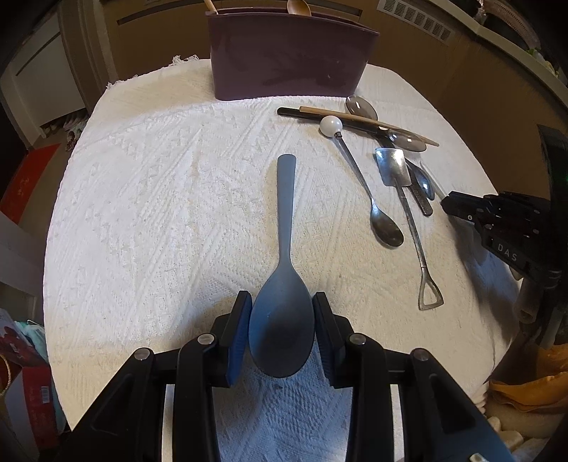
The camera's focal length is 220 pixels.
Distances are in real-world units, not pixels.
Report the point-to-point distance between point 241,73 and point 163,155. No need to be exact. Spell it out.
twelve centimetres

Along the viewing direction, how far away is point 241,73? No need to be exact. Spell it out.
seventeen centimetres

Estimate the distance that separates point 118,311 and point 268,156. No need to be exact. Spell it out.
seventeen centimetres

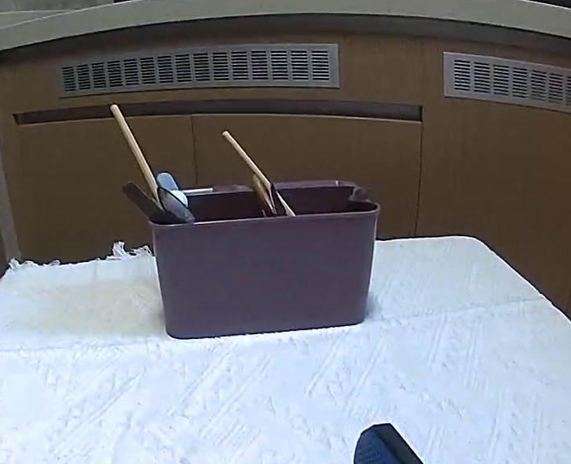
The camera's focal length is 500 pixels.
Report the point-to-point distance between point 191,150 and point 410,45. No need to be exact. Spell it out.
forty-eight centimetres

Along the viewing direction, how far away is point 442,312? No need to be exact. Spell it out.
forty-seven centimetres

Estimate the distance that separates point 336,191 and point 143,126. No need to be exact. Spell it out.
sixty-five centimetres

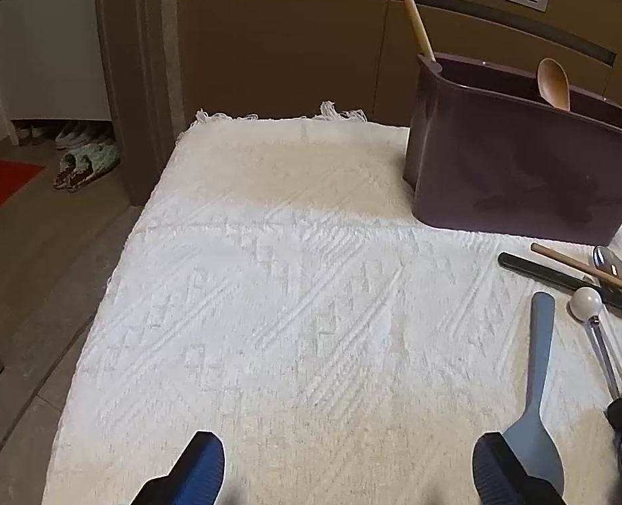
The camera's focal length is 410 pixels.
Report the point-to-point distance between point 400,231 and point 468,393. No need to be exact. Spell it out.
twelve centimetres

Along the viewing direction, how far away is point 520,296? No need to be exact. Spell it out.
twenty-four centimetres

Estimate the distance that separates point 520,296 and point 78,232. No need to be exact. Spell it out.
one hundred twenty-three centimetres

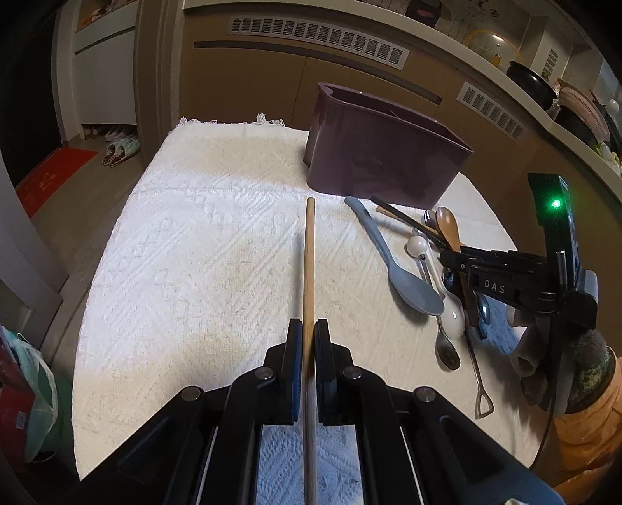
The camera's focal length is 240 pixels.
Report the point-to-point distance between point 435,311 and point 150,377. No need to be exact. Spell it out.
twenty-two centimetres

Along the viewing direction, how far away is point 297,269? No need to be exact. Spell it out.
nineteen centimetres

Estimate the distance that separates point 346,394 and point 297,269. No need to be exact. Spell it out.
thirteen centimetres

